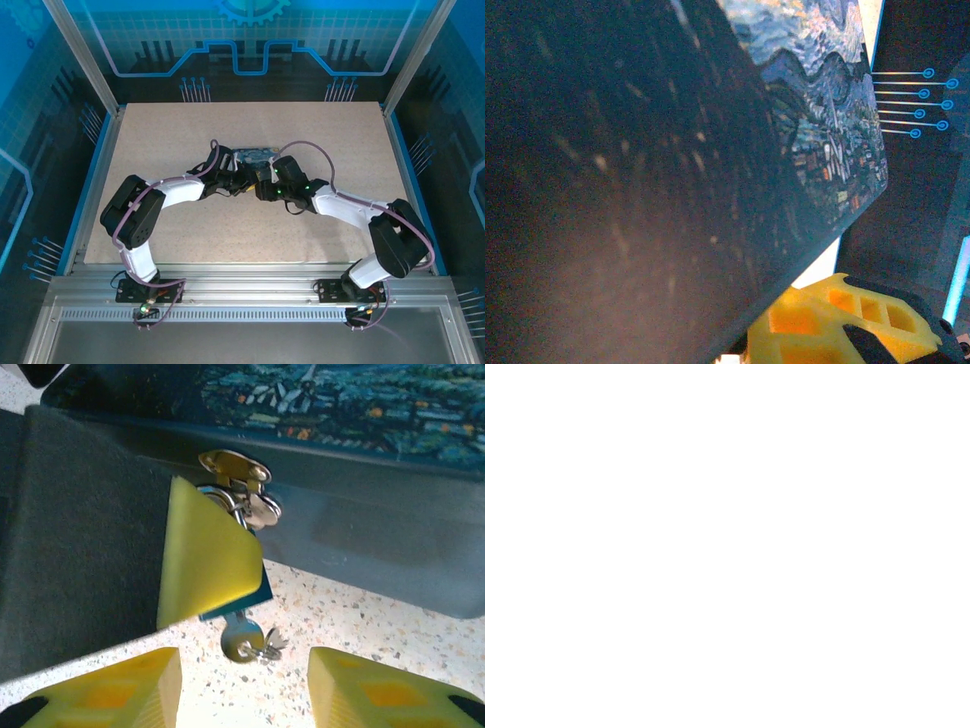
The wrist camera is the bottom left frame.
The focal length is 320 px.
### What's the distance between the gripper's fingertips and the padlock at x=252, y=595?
0.020 meters

